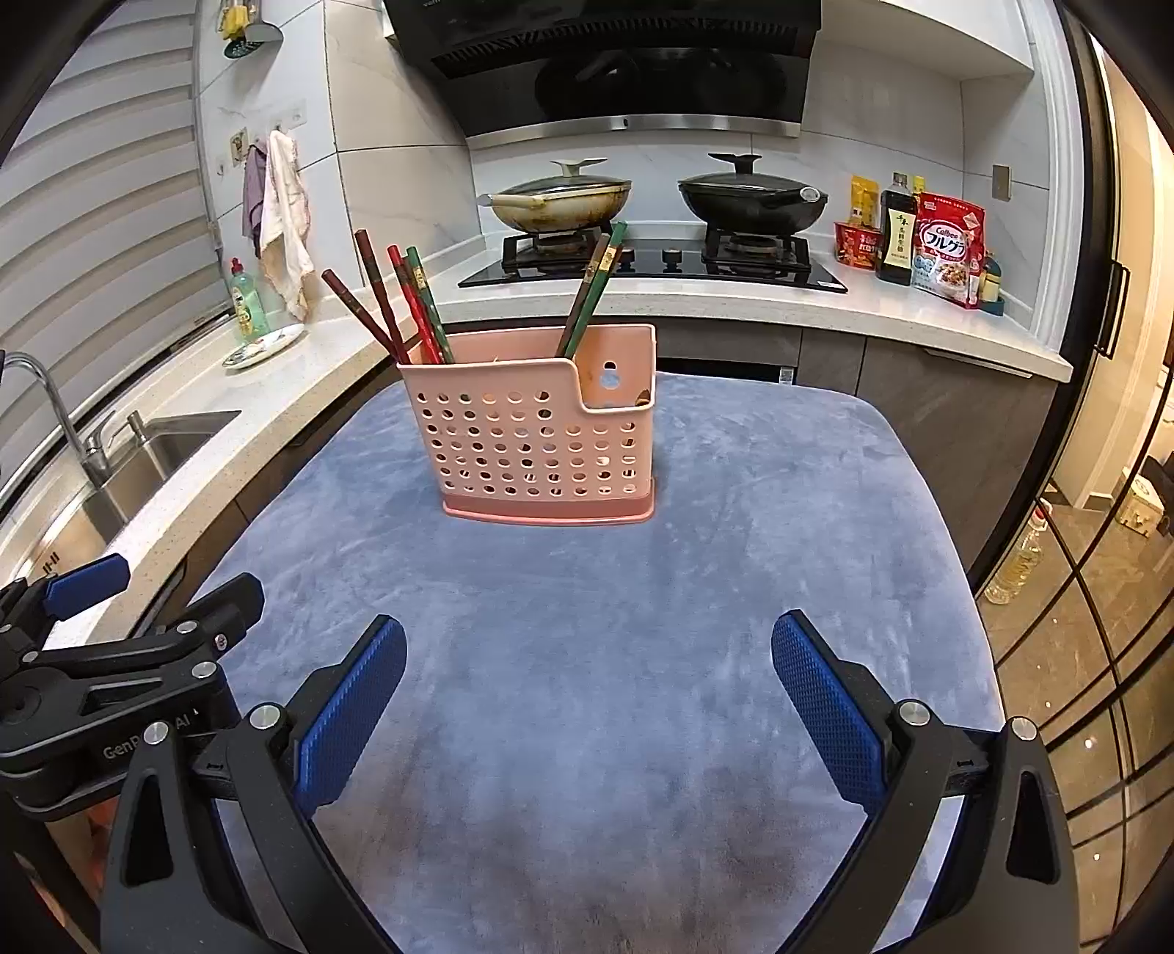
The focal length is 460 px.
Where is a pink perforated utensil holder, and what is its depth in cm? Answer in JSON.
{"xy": [527, 435], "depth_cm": 32.2}
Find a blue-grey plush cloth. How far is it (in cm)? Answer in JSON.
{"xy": [588, 763], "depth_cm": 22.5}
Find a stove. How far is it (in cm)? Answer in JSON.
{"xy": [768, 260], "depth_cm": 80.6}
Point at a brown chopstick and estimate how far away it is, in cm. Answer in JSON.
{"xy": [332, 279], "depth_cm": 24.4}
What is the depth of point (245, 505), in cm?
44.2
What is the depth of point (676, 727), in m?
0.24
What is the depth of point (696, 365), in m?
0.75
